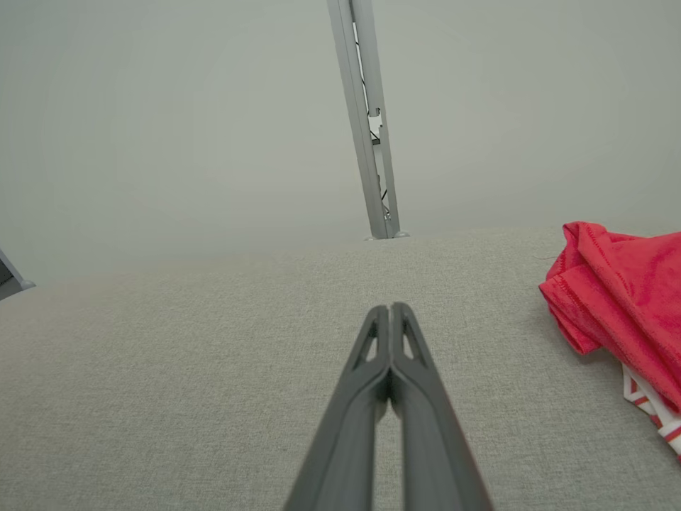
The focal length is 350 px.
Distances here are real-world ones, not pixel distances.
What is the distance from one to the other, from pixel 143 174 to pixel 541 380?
2.910 ft

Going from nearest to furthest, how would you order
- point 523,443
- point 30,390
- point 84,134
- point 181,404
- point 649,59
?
1. point 523,443
2. point 181,404
3. point 30,390
4. point 649,59
5. point 84,134

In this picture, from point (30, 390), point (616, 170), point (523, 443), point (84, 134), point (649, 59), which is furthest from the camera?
point (84, 134)

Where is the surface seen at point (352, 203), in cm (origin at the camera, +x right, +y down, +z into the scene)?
(2.8, -11.6, 79.5)

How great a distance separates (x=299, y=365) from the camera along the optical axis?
291 millimetres

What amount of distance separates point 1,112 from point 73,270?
0.39 metres

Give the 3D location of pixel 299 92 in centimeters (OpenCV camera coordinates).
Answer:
(-7.7, -31.5, 71.6)

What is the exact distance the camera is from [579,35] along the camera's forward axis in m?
0.58

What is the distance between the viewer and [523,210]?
727mm

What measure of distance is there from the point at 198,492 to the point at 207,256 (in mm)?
747

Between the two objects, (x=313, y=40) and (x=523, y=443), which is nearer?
(x=523, y=443)

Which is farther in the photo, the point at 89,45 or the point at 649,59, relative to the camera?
the point at 89,45

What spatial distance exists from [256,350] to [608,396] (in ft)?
0.92

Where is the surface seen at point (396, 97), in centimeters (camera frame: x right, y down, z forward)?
(10.9, -30.4, 68.8)

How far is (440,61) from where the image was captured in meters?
0.65

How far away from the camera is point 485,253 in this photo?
15.91 inches

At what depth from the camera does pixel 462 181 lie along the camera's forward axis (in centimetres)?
73.0

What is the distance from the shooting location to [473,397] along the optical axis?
230 millimetres

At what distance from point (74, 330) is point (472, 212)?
2.327 ft

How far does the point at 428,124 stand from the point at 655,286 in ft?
1.81

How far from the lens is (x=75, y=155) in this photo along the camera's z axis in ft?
2.79

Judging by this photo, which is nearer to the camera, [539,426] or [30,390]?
[539,426]

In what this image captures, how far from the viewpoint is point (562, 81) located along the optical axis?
2.004ft
